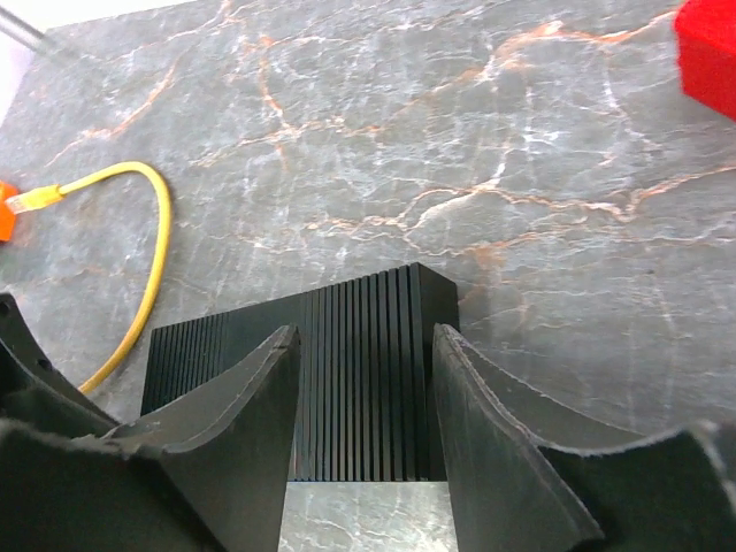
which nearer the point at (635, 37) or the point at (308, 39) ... point at (635, 37)
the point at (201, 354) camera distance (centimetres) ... 20.5
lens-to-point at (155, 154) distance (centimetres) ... 33.4
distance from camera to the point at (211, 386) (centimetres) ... 9.5
